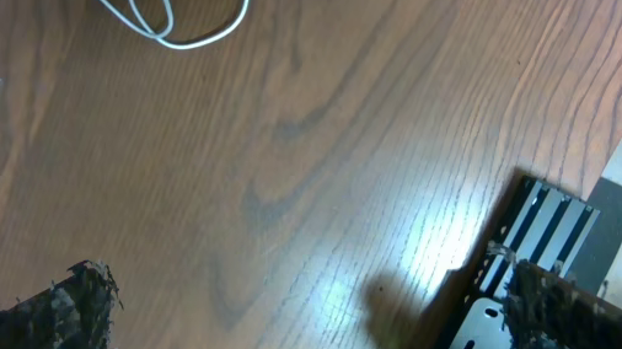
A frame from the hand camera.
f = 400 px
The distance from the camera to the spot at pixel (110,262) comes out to 14 inches.
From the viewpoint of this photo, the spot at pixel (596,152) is 14 inches away.
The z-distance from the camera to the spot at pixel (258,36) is 13 inches.
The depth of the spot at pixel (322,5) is 13 inches.
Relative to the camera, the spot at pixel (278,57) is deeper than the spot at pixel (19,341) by 10 inches.
